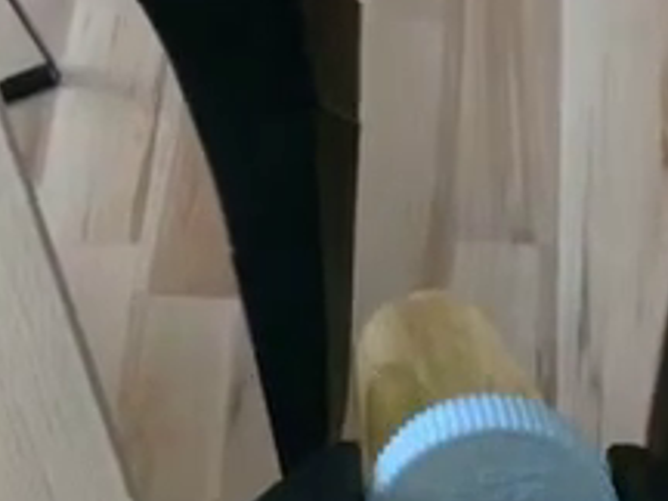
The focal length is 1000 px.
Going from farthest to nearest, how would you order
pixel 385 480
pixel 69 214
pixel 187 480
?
pixel 69 214, pixel 187 480, pixel 385 480

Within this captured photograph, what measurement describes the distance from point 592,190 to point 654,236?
33mm

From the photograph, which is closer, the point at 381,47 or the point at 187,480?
the point at 187,480

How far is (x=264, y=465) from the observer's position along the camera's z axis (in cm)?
39.4

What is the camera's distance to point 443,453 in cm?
9.1

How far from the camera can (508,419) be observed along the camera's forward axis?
0.092 metres

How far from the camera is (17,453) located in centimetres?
25.4

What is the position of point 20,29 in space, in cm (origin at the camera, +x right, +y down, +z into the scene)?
(-13.9, -9.8, 46.6)

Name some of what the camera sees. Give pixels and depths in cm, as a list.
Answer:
- yellow bottle (465, 483): 9.1 cm

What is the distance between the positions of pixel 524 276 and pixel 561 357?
0.121 feet

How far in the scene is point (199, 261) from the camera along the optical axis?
0.423 m

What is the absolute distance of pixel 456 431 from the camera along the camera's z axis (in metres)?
0.091

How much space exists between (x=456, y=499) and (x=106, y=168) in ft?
1.215

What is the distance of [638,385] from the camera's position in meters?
0.393

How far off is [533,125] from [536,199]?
0.035 metres

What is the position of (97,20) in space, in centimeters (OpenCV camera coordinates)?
(-10.5, -10.3, 46.7)

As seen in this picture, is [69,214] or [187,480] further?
[69,214]

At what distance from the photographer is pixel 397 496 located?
0.091 metres
